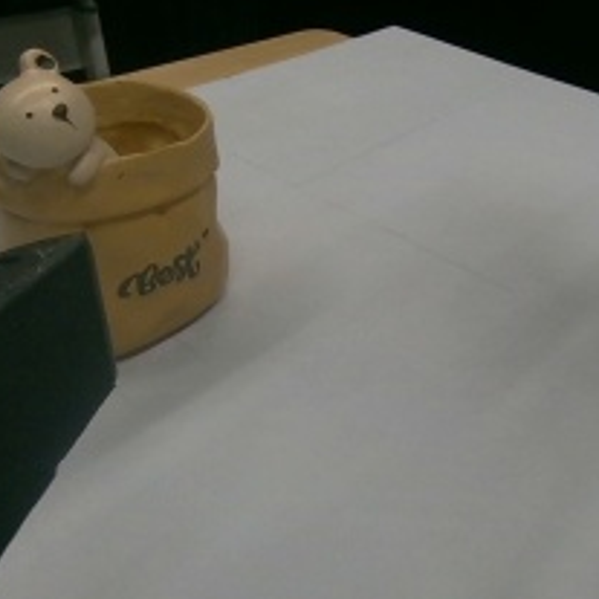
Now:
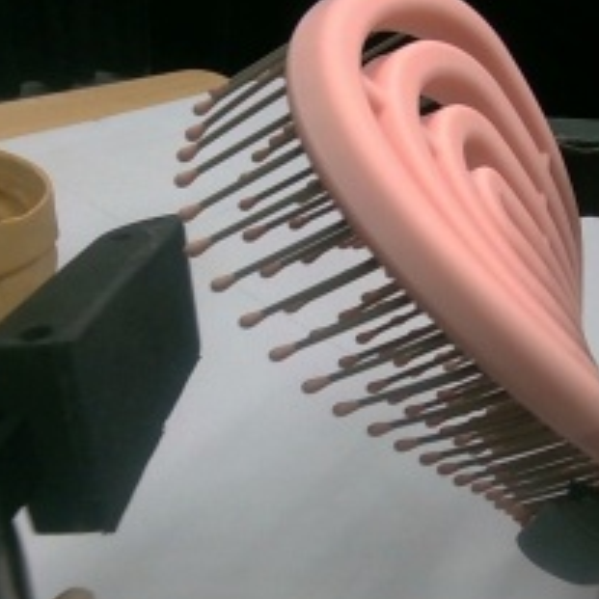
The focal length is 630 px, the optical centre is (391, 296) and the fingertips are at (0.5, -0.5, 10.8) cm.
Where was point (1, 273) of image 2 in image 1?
[168, 201]
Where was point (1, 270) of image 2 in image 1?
[168, 197]
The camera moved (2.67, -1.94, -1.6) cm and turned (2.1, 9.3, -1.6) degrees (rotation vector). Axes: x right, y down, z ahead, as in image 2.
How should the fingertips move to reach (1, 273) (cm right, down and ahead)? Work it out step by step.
Same point in image 1: (168, 201)
Lens distortion: small
With the camera's turn undone = (168, 201) rotated by (-2.1, -9.3, 1.6) degrees = (49, 210)
Shift in y = 210 − 273 = -63 px
Pixels from centre = 210 − 296 = -86 px
Depth = (focal length × move down − pixels from centre × move ahead) / shift = (630 × (-1.94) − (-86) × (-1.6)) / (-63) = (-1222.2 − 137.6) / (-63) = -1359.8 / (-63) = 21.6 cm
Right of the camera = (x − centre x) × depth / focal length = (1 − 391) × 21.6 / 630 = -13.4 cm
Down from the camera = (y − centre y) × depth / focal length = (273 − 296) × 21.6 / 630 = -0.8 cm
From the fingertips = (right, down, depth) − fingertips = (-13.4, -0.8, 21.6) − (0.5, -0.5, 10.8) = (-13.9, -0.3, 10.8) cm
Would closing now pinch that exact spot? no
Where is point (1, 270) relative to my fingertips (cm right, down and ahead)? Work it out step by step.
Same point in image 1: (168, 197)
Lens distortion: small
With the camera's turn undone = (168, 197) rotated by (-2.1, -9.3, 1.6) degrees = (49, 206)
Shift in y = 206 − 270 = -64 px
Pixels from centre = 206 − 296 = -90 px
Depth = (focal length × move down − pixels from centre × move ahead) / shift = (630 × (-1.94) − (-90) × (-1.6)) / (-64) = (-1222.2 − 144) / (-64) = -1366.2 / (-64) = 21.3 cm
Right of the camera ≈ -13.4 cm
Down from the camera ≈ -0.9 cm
From the fingertips = (right, down, depth) − fingertips = (-13.4, -0.9, 21.3) − (0.5, -0.5, 10.8) = (-13.9, -0.4, 10.5) cm
Would closing now pinch that exact spot? no
